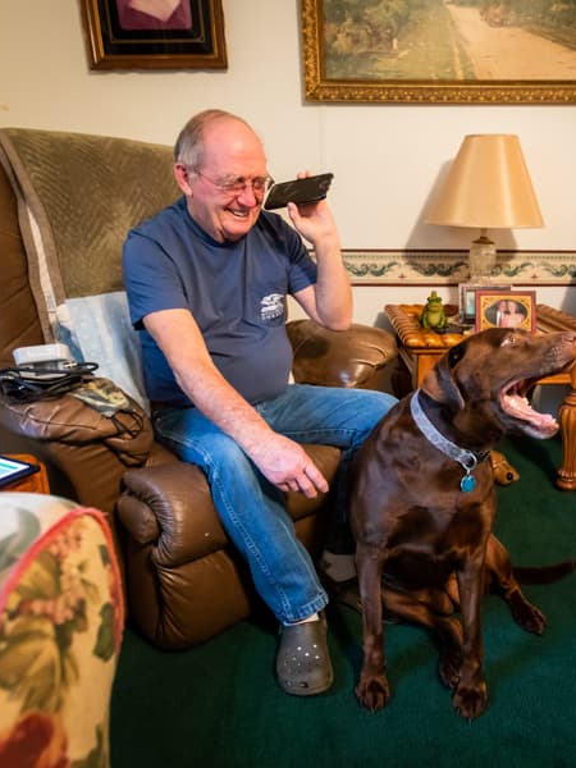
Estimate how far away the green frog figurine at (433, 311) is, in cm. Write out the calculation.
Endpoints: (434, 290), (434, 331)
Physical size: about 14.8 cm
Size in pixels = 331 - 290 = 41 px
Focal length: about 580 px
Distance from the camera = focal length * physical size / size in pixels = 580 * 14.8 / 41 = 209.4 cm
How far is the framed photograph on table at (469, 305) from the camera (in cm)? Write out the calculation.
Endpoints: (457, 286), (513, 286)
Physical size: about 20.5 cm
Size in pixels = 513 - 457 = 56 px
Distance from the camera = focal length * physical size / size in pixels = 580 * 20.5 / 56 = 212.3 cm
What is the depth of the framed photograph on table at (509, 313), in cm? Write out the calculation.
Endpoints: (475, 310), (535, 310)
Physical size: about 21.6 cm
Size in pixels = 535 - 475 = 60 px
Distance from the camera = focal length * physical size / size in pixels = 580 * 21.6 / 60 = 208.8 cm
